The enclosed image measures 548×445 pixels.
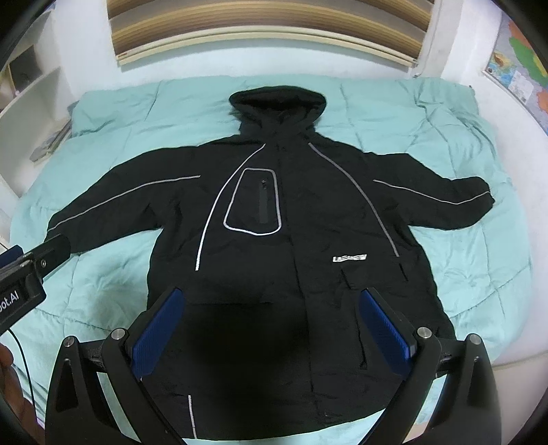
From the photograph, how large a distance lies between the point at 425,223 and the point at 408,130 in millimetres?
418

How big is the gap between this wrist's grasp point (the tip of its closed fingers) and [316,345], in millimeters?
203

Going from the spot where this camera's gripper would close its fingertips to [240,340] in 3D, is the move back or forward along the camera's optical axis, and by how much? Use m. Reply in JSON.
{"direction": "forward", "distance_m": 0.141}

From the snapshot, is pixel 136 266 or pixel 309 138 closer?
pixel 136 266

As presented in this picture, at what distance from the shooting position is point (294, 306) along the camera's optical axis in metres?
0.309

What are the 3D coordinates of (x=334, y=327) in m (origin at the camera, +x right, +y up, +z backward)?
(0.092, -0.148, -0.288)

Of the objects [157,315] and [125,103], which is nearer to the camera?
[157,315]

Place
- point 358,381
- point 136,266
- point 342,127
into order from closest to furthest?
point 358,381
point 136,266
point 342,127

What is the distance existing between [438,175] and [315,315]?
582mm

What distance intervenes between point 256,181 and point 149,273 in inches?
11.42

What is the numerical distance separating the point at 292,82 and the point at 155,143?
554 mm

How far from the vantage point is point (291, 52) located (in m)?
0.632

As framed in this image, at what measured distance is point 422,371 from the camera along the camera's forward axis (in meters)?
0.046

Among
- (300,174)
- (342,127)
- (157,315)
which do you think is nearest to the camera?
(157,315)

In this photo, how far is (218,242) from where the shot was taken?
35.8 centimetres

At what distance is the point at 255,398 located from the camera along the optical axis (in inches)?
8.68

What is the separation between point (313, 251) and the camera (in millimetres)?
372

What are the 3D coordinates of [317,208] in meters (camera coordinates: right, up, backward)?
(0.090, 0.045, -0.426)

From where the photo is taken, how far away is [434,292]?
0.322 metres

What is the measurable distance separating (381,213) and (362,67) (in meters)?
0.806

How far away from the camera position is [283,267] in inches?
13.81

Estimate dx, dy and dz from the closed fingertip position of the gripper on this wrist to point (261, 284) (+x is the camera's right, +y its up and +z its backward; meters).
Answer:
(-0.022, -0.050, -0.199)

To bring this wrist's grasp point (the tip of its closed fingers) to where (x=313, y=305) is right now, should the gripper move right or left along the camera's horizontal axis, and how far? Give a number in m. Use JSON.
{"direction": "right", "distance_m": 0.060}

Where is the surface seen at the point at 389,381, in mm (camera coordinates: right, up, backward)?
(186, -243, -235)

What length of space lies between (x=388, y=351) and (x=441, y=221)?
1.768ft

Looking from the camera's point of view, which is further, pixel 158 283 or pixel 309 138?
pixel 309 138

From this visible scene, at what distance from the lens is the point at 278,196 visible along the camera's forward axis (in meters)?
0.440
